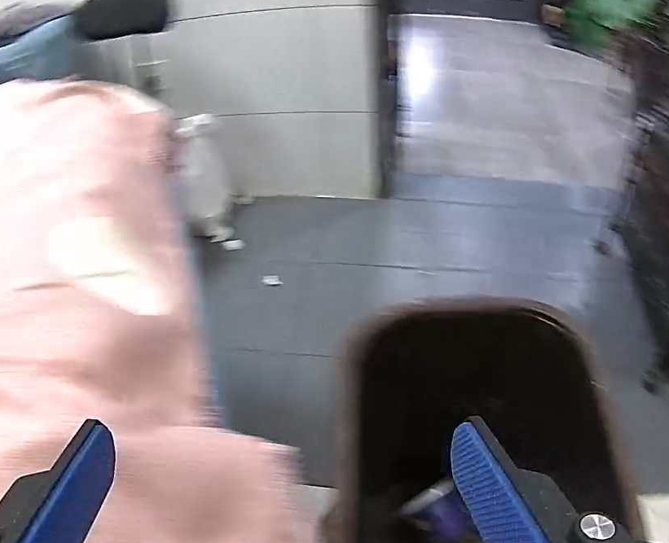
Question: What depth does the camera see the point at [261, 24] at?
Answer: I'd say 1.17 m.

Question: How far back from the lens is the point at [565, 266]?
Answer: I'd say 1.22 m.

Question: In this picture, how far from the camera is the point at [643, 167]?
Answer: Around 1.05 m.

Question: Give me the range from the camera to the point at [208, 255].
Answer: Estimated at 1.32 m.

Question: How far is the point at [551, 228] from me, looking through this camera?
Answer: Close to 1.35 m.

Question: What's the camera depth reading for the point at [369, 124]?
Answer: Depth: 1.33 m.

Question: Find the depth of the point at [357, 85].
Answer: Around 1.25 m.

